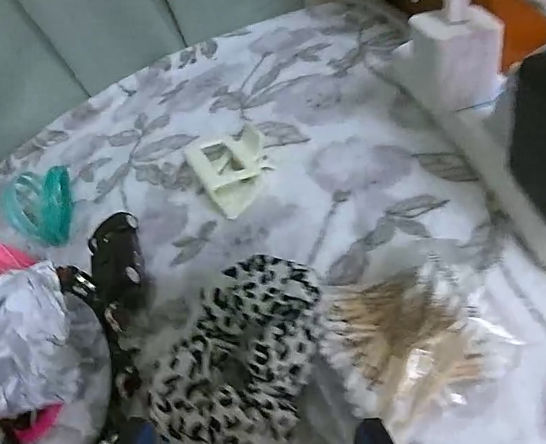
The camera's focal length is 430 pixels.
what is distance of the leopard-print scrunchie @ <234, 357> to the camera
~0.161 m.
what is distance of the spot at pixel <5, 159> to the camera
~0.441 m.
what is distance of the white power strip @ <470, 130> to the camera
~0.209 m.
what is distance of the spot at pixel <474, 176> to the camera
~0.218 m.
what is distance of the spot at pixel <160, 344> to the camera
~0.219 m.
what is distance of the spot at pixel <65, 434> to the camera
~0.204 m.
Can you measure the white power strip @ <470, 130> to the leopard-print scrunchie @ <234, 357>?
~0.167 m.
